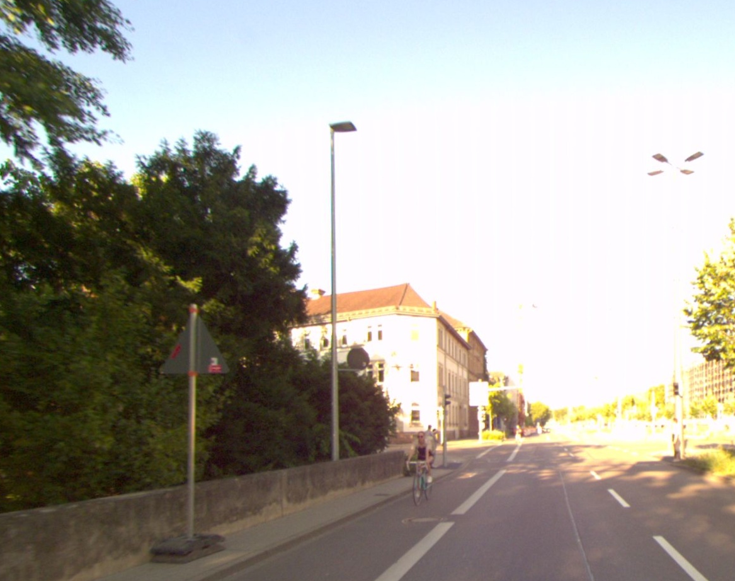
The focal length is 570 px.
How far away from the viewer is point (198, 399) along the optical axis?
10035mm

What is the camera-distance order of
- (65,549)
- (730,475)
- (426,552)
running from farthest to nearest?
(730,475)
(426,552)
(65,549)

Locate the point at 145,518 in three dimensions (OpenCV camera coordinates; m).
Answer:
(-2.43, 2.59, 7.08)

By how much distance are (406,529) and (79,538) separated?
16.1ft

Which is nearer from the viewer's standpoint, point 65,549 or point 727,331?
point 65,549

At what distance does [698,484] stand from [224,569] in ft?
37.3

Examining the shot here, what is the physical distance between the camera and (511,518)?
9.50 metres

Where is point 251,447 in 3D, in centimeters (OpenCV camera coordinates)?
(-227, 319, 1245)

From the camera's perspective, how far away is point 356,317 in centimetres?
5805

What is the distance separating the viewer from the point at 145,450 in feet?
28.1

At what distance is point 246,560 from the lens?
7474 mm

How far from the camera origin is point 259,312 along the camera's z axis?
13405mm

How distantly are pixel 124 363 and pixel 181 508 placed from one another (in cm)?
242

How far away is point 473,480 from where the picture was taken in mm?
17541

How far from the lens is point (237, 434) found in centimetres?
1215

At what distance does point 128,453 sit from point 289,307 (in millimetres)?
5100

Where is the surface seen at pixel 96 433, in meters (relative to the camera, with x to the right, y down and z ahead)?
(-3.17, 1.81, 8.03)

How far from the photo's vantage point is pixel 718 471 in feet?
42.1

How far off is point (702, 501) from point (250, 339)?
390 inches

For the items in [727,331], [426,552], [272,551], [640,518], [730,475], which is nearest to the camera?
[426,552]

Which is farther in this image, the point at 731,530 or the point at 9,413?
the point at 9,413

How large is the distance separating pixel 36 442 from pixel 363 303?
177ft

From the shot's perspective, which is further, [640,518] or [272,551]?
[640,518]
